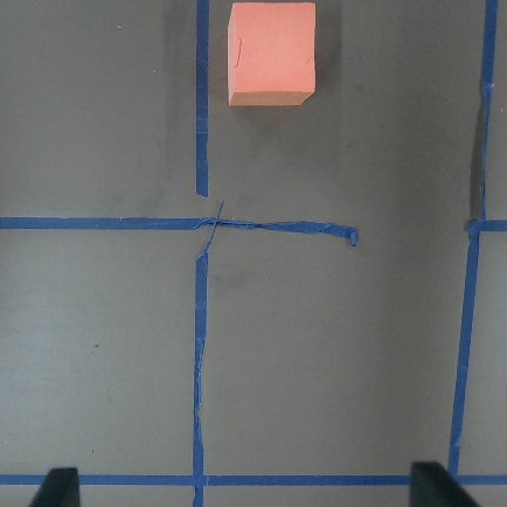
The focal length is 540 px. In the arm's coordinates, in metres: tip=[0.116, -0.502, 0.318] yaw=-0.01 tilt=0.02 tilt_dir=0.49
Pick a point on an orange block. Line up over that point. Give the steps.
Orange block: at (270, 34)
Going straight down, the gripper lands at: (212, 313)
Error right in the image ≈ 0.045 m
Error up in the image ≈ 0.211 m
Image right, in the arm's axes = (cos(yaw), sin(yaw)) = (cos(-0.01), sin(-0.01)) = (1.000, -0.010)
Image up, in the arm's axes = (-sin(yaw), cos(yaw)) = (0.010, 1.000)
Move = error right × image right + error up × image up = 0.045 × (1.000, -0.010) + 0.211 × (0.010, 1.000) = (0.047, 0.211) m
Target = tip + move = (0.116, -0.502) + (0.047, 0.211) = (0.163, -0.291) m
Length of the move = √(0.047² + 0.211²) = 0.216 m
Lined up before moving (within 0.02 m)? 0.216 ≥ 0.02, so no
